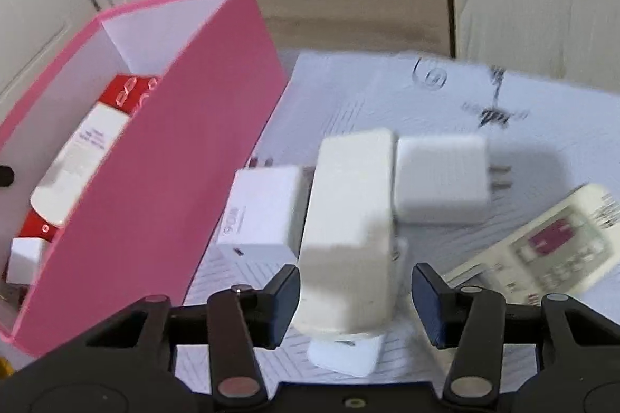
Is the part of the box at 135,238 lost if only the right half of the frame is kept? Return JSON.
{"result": "yes"}
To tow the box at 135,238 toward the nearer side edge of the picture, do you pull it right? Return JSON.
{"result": "no"}
